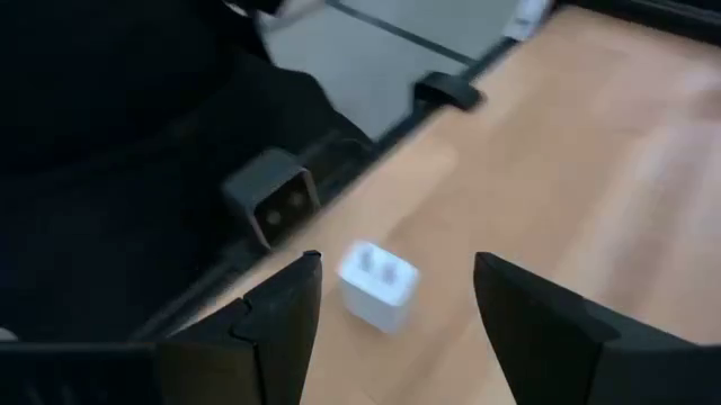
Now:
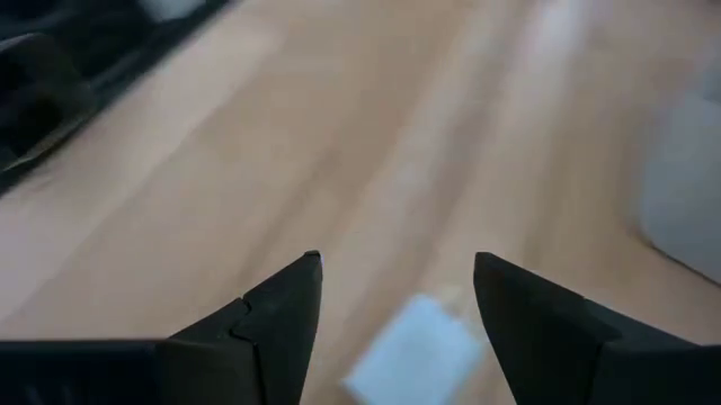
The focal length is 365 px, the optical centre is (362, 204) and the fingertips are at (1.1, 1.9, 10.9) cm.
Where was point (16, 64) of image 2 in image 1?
[286, 189]
